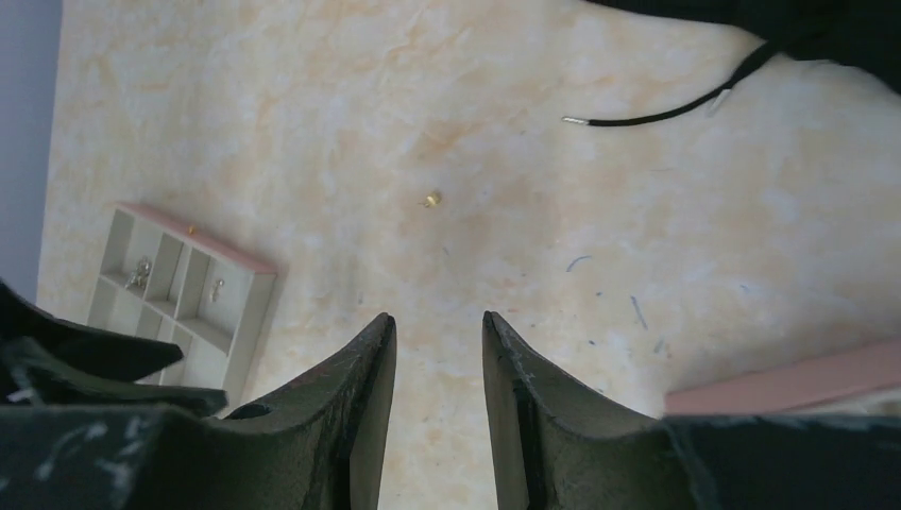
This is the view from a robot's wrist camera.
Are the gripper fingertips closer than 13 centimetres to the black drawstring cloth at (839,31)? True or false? false
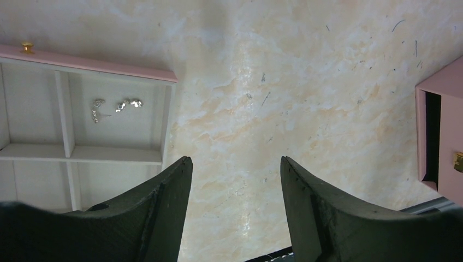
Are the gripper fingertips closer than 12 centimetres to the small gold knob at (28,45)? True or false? false
